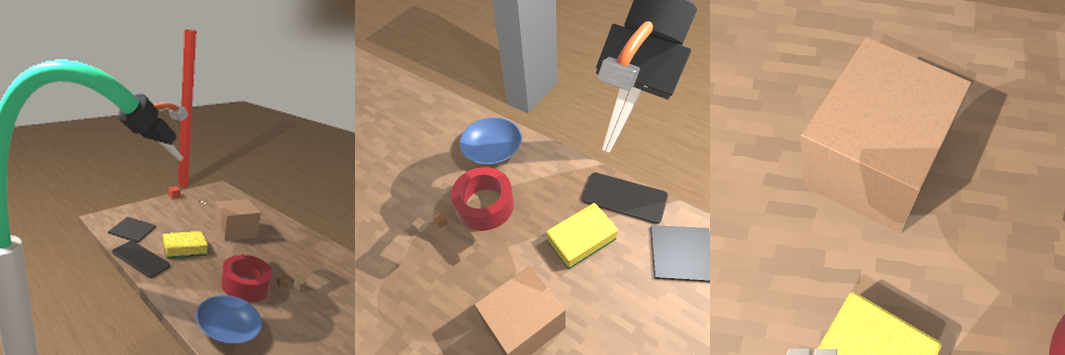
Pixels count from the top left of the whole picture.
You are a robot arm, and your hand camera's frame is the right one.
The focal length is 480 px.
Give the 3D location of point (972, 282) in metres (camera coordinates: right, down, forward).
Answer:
(0.065, 0.081, 0.370)

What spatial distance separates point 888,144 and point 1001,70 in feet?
0.67

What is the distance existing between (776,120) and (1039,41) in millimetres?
280

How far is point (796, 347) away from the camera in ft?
1.09

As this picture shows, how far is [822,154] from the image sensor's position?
325 millimetres

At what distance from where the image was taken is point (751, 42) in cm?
44.8

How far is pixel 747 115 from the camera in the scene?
41.1cm

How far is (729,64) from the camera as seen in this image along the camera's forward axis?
1.420 ft

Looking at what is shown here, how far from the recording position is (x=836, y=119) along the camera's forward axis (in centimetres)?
32.4

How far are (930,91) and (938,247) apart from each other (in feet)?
0.40

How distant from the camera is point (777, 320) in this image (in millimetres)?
338

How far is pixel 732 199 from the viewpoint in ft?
1.23

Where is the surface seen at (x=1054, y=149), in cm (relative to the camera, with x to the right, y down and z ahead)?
(15.0, -2.5, 43.6)
